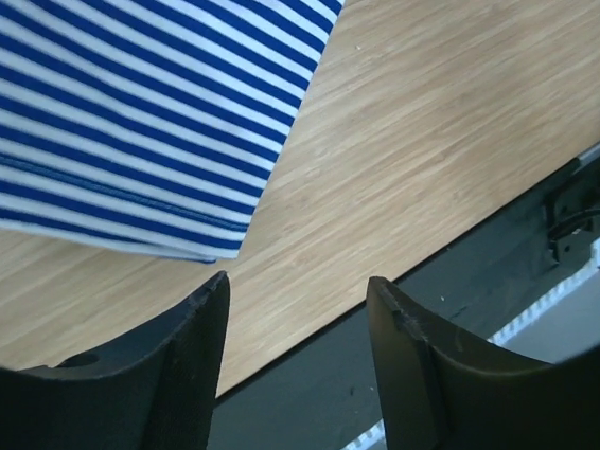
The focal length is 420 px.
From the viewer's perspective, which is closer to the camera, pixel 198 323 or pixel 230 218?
pixel 198 323

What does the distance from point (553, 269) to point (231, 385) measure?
0.933 feet

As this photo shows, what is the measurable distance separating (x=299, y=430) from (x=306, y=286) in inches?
4.41

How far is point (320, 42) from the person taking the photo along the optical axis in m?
0.205

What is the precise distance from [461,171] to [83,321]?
24.1cm

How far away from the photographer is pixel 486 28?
0.246 metres

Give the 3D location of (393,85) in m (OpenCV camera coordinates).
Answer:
(0.053, -0.078, 0.233)

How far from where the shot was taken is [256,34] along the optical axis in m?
0.192

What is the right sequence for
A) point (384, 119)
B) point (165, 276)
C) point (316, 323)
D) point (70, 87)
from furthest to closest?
point (316, 323), point (384, 119), point (165, 276), point (70, 87)

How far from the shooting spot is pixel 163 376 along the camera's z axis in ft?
0.255

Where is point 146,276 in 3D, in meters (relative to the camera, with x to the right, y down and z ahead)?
(-0.077, 0.026, 0.211)

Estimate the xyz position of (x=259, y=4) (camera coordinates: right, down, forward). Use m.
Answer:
(-0.018, -0.099, 0.187)

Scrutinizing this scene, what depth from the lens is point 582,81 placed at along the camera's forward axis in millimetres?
295

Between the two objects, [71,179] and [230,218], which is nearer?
[71,179]

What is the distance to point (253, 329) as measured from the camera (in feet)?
0.815

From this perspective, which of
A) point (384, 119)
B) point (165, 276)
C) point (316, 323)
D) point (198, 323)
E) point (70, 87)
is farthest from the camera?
point (316, 323)

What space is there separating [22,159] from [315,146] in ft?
0.440

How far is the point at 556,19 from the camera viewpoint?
266 mm

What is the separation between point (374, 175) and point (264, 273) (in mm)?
87

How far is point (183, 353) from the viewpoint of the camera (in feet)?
0.298

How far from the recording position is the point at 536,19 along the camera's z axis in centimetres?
26.0

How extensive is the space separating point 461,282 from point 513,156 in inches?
3.86

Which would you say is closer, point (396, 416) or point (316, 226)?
point (396, 416)
